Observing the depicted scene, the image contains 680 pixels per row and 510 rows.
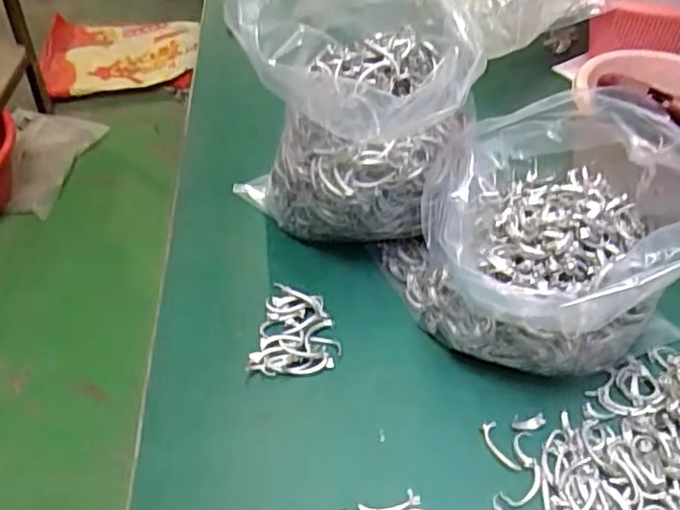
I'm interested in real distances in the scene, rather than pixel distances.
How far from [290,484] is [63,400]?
940mm

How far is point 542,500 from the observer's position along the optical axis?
0.34 m

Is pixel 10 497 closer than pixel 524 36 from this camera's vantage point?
No

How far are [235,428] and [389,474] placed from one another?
0.09 meters

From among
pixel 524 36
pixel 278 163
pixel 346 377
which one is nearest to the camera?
pixel 346 377

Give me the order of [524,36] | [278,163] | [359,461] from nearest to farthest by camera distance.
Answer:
[359,461], [278,163], [524,36]

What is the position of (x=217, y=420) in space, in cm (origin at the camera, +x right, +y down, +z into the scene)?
(-6.7, 9.1, 36.4)

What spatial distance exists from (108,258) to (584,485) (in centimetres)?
112.3

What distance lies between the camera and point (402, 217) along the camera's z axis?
0.41m

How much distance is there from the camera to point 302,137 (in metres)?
0.40

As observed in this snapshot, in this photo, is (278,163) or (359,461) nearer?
(359,461)

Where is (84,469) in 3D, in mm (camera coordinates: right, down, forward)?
(-438, 368, 1139)

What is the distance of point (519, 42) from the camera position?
554 millimetres

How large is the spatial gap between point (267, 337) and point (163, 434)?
3.18 inches

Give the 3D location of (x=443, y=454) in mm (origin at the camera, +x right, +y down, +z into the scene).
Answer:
(56, 108, 356)

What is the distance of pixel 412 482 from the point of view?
0.34m

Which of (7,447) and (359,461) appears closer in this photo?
(359,461)

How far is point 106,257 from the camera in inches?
51.18

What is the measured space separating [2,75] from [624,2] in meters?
1.35

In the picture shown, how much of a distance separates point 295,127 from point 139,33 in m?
1.62

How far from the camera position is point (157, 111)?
1671mm

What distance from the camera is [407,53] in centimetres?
38.3

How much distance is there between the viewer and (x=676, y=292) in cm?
44.7
